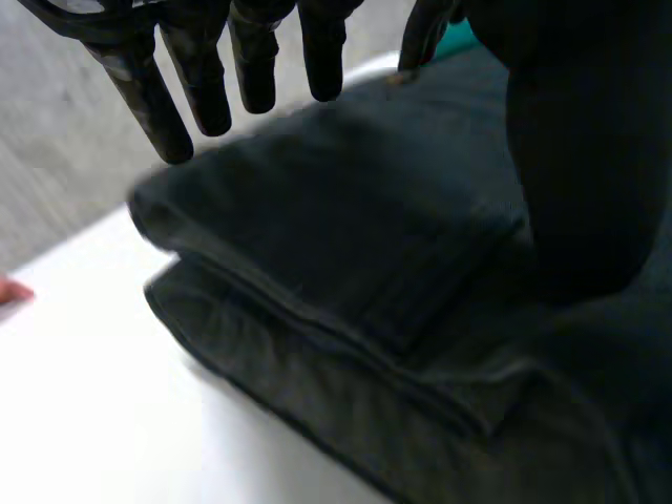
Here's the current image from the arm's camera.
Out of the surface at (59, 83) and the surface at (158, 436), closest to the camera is the surface at (158, 436).
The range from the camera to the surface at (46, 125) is 0.516 m.
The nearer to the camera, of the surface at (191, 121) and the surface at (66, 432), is the surface at (66, 432).
